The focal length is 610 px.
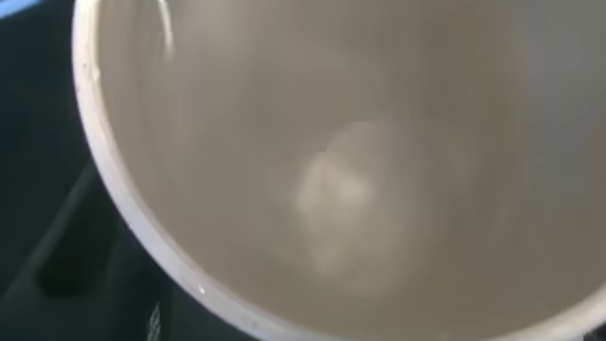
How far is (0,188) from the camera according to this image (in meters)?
0.21

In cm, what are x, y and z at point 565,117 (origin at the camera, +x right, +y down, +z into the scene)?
(4.5, -0.9, 10.3)

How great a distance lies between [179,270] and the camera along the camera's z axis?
2.58 inches

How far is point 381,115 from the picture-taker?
12.9cm

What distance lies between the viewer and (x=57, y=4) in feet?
0.71

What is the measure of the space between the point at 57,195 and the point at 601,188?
0.630 ft

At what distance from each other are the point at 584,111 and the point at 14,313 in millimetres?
89

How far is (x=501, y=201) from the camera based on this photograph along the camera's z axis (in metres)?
0.11

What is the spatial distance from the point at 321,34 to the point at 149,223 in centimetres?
6.9

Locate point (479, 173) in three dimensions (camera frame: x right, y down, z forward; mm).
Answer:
(35, 0, 120)

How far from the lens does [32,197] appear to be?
0.22 metres

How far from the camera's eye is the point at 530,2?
0.11 metres

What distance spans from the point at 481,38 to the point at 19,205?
0.17 metres

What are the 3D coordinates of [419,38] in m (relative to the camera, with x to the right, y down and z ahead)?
(0.024, -0.027, 0.124)

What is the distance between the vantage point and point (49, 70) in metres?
0.22

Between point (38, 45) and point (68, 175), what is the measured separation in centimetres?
4.8

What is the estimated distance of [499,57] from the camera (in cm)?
11.6
